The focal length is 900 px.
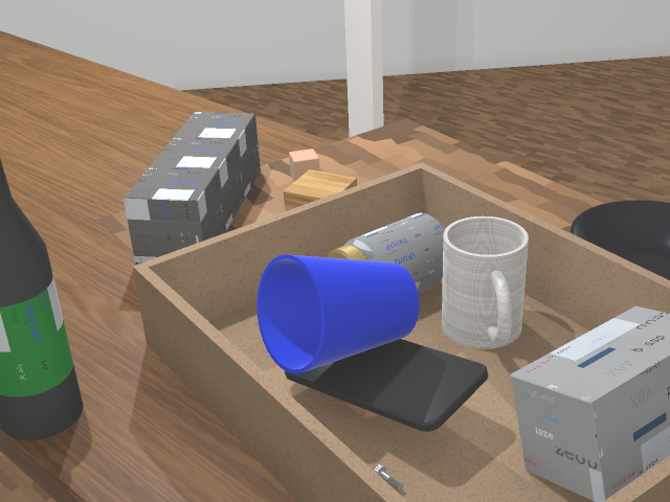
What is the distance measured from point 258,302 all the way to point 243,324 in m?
0.113

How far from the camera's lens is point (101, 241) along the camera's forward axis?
908 mm

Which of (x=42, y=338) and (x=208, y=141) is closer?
(x=42, y=338)

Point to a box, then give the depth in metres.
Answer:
(194, 184), 0.848 metres

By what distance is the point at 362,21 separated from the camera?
2.263m

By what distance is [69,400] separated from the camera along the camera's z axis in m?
0.656

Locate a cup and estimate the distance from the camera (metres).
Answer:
[348, 303], 0.607 metres

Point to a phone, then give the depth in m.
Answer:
(400,382), 0.626 m

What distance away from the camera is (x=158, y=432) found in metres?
0.653

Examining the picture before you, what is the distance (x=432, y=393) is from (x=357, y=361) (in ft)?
0.247

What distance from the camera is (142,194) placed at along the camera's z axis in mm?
835

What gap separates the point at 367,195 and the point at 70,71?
29.38 inches

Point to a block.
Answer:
(303, 162)

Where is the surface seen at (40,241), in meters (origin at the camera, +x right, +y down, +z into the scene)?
(-0.199, -0.007, 0.609)

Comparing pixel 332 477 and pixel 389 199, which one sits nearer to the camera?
pixel 332 477

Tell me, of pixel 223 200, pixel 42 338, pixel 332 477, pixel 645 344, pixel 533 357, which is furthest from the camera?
pixel 223 200

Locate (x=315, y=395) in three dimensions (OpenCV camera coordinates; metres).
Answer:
(-0.015, 0.109, 0.677)

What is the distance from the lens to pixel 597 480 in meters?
0.543

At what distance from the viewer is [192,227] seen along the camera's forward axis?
32.86 inches

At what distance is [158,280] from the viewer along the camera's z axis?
0.692 meters

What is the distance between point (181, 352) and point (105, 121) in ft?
1.965
